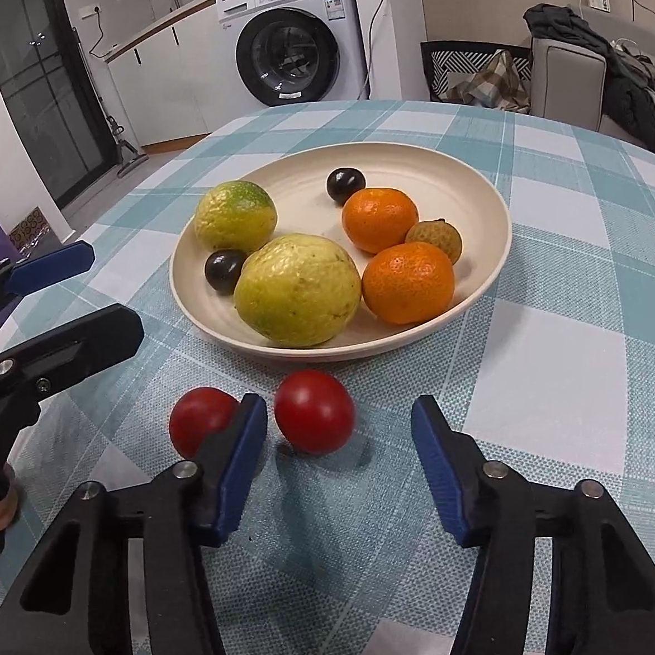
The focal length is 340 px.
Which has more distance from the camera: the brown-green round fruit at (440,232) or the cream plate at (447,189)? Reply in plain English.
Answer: The cream plate, by depth.
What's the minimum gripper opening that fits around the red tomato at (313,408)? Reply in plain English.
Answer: Just about 2.7 cm.
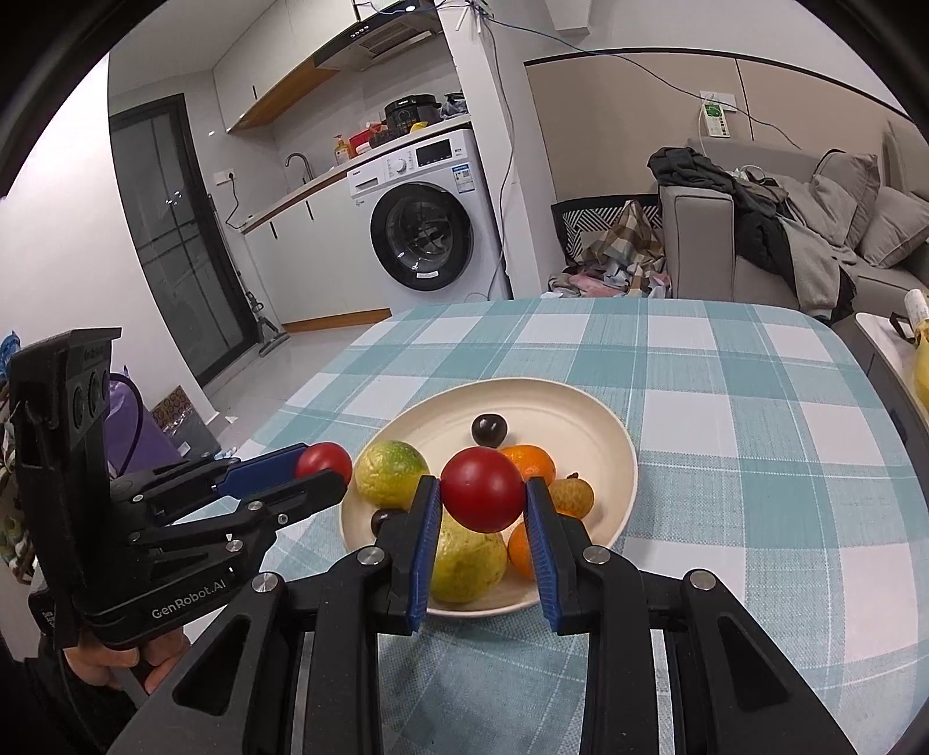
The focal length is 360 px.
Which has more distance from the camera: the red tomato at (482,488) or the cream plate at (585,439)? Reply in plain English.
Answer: The cream plate, by depth.
